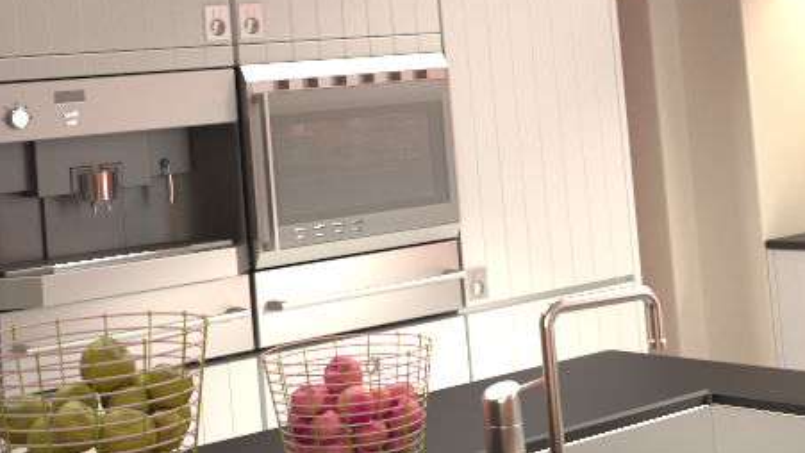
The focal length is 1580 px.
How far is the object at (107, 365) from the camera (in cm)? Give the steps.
Opposite edges: (90, 343), (130, 383)
Actual size ≈ 8.0 cm
Size in the image = √((130 - 90)² + (383 - 343)²) = 57 px
Distance from the camera = focal length · actual size / size in the image = 1580 · 8.0 / 57 = 221.8 cm
